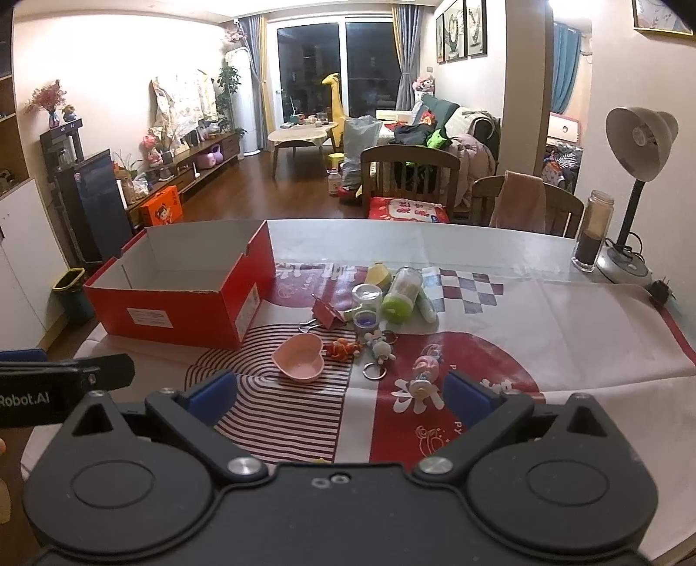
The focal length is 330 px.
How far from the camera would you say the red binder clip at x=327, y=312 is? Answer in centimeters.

It's roughly 47.4 cm from the lens.

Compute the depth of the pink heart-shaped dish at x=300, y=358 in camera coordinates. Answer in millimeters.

Estimated at 423 mm.

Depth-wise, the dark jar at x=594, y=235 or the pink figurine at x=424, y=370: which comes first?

I'd say the pink figurine.

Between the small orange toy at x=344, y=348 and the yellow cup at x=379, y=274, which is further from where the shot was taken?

Probably the yellow cup.

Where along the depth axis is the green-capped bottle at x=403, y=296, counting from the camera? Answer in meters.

Around 0.463 m.

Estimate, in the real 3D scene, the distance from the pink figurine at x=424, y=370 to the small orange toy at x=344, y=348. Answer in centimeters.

It comes to 11.4 cm.

